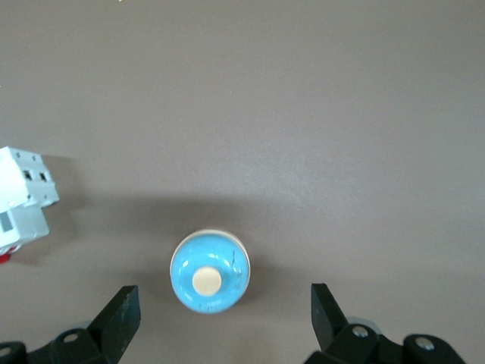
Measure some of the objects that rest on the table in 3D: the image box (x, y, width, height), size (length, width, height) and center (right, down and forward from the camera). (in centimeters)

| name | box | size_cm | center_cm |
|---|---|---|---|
| blue round lidded jar | [170, 230, 80, 84] | [5.8, 5.8, 3.3] | [-2.4, 6.7, 22.5] |

